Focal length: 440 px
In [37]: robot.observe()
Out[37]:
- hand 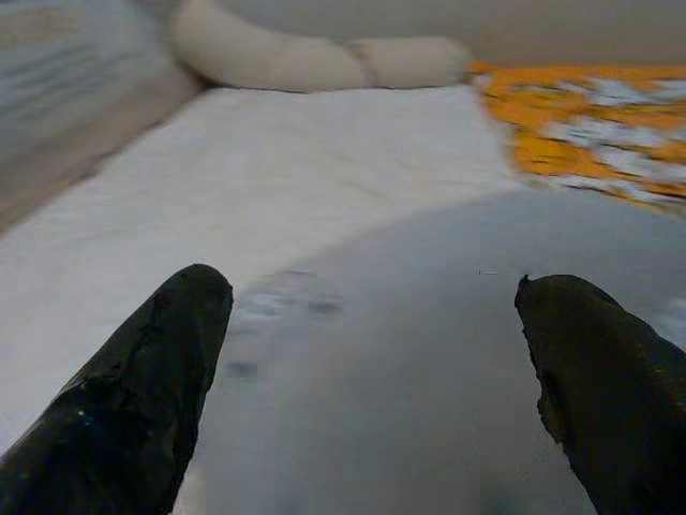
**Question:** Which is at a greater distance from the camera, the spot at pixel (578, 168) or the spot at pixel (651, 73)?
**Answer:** The spot at pixel (651, 73).

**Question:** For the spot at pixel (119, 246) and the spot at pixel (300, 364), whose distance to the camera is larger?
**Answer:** The spot at pixel (119, 246).

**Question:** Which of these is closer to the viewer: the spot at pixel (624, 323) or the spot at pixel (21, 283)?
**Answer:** The spot at pixel (624, 323).

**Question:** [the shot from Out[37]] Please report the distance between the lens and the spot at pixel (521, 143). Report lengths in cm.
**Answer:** Around 76 centimetres.

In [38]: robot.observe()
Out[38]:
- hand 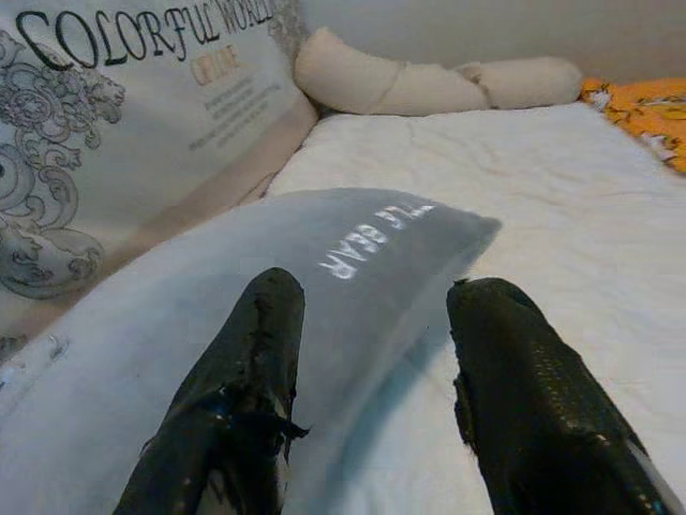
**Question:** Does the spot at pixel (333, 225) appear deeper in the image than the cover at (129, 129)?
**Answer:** No.

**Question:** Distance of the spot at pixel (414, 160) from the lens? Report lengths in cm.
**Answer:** Around 86 centimetres.

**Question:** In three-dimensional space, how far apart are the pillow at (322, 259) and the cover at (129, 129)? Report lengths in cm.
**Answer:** Around 37 centimetres.

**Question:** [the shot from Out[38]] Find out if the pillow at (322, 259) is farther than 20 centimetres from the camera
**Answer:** Yes.

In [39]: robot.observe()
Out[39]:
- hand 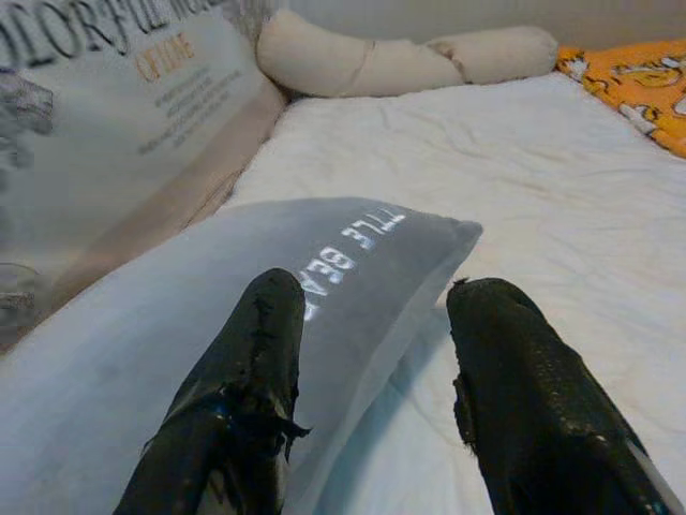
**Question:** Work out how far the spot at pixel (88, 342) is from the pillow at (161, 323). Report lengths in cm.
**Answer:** Around 4 centimetres.

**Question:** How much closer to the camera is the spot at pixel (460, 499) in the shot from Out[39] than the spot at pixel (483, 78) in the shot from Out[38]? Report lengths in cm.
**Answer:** 81 centimetres.

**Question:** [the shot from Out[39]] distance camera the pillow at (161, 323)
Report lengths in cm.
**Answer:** Around 25 centimetres.

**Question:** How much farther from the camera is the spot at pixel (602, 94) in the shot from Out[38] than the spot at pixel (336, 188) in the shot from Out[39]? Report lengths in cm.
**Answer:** 33 centimetres.

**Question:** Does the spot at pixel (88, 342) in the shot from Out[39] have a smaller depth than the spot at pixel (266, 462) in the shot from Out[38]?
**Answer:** No.

